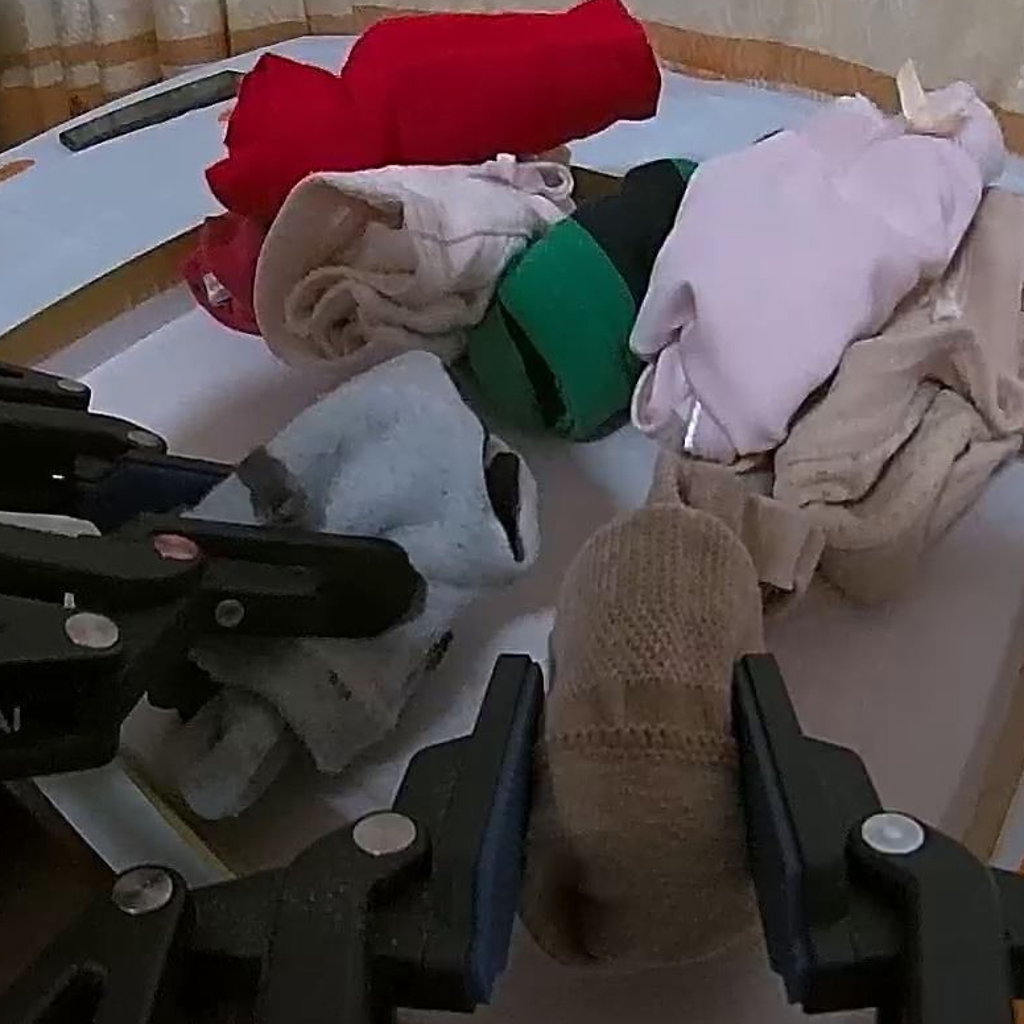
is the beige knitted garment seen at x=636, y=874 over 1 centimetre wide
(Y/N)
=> Y
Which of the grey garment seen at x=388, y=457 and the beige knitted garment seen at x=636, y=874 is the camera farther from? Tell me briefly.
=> It's the grey garment.
